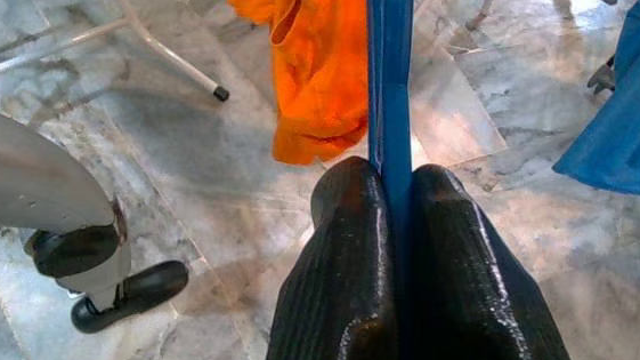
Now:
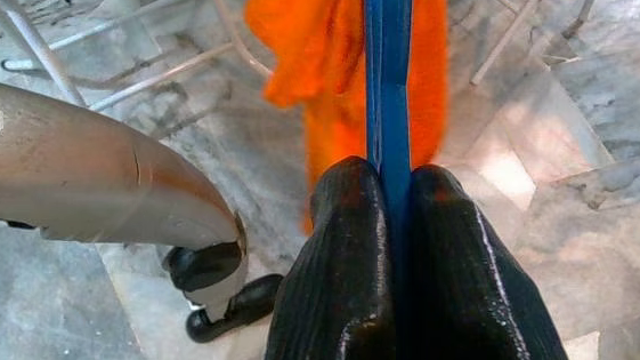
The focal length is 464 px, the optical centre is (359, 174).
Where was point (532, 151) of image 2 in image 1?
[433, 136]
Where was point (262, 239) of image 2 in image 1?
[160, 224]
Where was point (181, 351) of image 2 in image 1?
[66, 343]
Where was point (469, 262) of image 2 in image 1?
on the gripper
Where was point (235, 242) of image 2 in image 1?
[110, 226]
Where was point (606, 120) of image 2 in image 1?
[502, 108]
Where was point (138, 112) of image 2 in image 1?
[21, 90]
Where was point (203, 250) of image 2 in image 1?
[70, 234]
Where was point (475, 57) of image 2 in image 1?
hidden
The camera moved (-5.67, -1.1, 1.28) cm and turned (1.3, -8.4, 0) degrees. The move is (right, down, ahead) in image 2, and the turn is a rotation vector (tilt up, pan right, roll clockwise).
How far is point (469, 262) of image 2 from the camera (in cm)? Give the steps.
In image 1: it moves with the camera, so can't triangulate
Estimated depth ≈ 6.4 cm
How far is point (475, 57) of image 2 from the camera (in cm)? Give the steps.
In image 1: hidden, so can't triangulate
Estimated depth ≈ 115.8 cm
